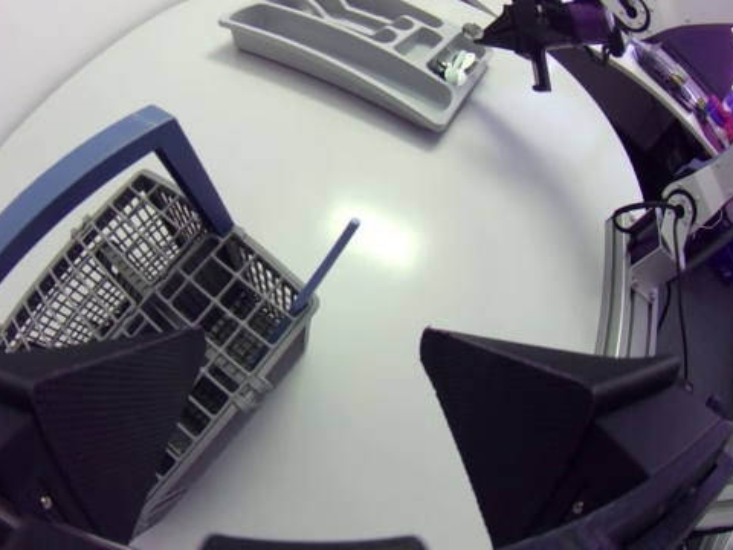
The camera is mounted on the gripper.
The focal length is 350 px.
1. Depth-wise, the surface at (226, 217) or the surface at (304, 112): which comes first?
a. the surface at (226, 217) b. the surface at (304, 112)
a
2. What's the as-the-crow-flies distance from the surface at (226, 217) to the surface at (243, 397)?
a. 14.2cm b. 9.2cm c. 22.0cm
b
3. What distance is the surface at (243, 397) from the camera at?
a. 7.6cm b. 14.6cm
b
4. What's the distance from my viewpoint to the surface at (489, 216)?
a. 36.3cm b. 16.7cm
a
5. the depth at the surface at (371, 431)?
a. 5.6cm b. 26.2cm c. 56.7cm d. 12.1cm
b
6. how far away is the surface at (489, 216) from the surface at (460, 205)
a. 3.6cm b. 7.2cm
a
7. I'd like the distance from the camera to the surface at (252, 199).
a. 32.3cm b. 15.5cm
a
